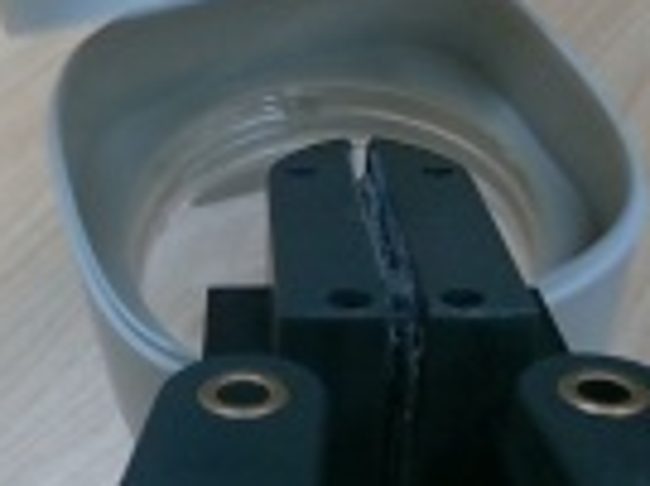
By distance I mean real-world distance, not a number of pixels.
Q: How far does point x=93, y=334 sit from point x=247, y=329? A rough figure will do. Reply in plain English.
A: My estimate is 6 inches.
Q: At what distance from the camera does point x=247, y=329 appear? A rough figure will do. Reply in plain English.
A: It's 4 inches away.
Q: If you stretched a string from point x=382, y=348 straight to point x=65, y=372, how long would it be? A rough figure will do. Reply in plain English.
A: Straight line: 7 inches.
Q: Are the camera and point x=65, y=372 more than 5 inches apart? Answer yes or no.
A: yes
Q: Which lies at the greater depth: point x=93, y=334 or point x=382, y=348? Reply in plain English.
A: It's point x=93, y=334.
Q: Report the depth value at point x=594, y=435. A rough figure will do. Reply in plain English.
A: The depth is 3 inches.
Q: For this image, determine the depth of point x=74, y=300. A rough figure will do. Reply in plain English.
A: 10 inches, roughly.
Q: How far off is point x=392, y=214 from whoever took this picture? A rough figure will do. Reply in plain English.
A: 4 inches.
